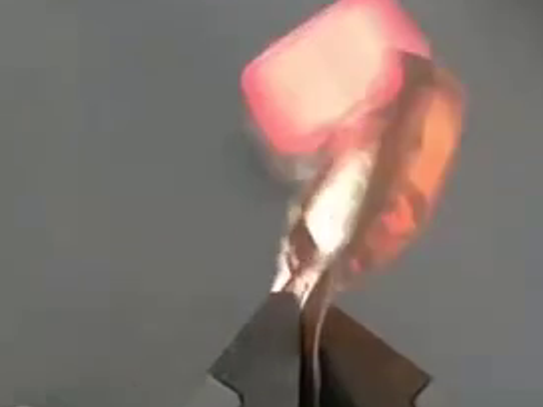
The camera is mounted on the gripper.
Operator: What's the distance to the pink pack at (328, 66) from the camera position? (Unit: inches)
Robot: 11.2 in.
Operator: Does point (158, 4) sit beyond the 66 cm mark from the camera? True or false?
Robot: False.
